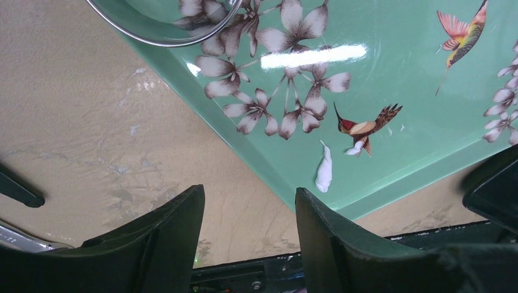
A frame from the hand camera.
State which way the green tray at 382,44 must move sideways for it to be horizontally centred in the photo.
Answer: left
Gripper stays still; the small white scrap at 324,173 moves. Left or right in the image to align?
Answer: left
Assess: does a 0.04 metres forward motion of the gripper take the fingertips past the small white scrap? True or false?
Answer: False.
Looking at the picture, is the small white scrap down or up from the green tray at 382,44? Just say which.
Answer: down
